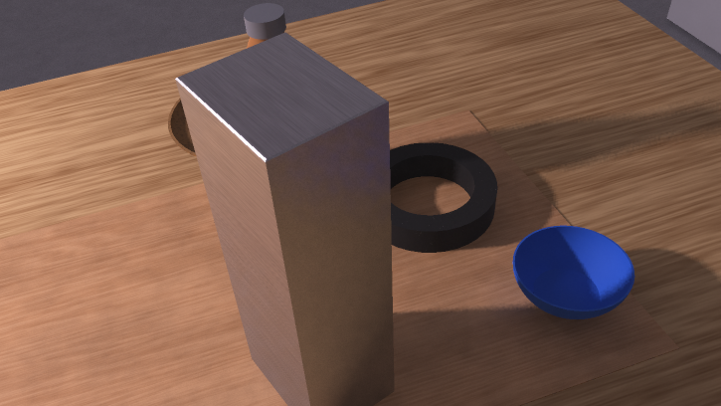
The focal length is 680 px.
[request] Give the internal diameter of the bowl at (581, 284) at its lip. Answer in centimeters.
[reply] 7.9
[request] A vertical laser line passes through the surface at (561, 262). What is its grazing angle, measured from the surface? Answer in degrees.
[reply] 45
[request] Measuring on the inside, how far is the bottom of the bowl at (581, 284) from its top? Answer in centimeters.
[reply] 2.8
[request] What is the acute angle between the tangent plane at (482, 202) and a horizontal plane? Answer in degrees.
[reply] 0
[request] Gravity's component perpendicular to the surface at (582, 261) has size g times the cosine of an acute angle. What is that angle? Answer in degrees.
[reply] 48
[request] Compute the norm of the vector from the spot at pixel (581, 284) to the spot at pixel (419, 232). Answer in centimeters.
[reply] 12.5
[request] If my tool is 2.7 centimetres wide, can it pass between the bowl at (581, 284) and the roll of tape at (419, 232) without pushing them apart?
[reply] yes
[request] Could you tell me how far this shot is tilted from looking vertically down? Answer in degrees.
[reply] 48
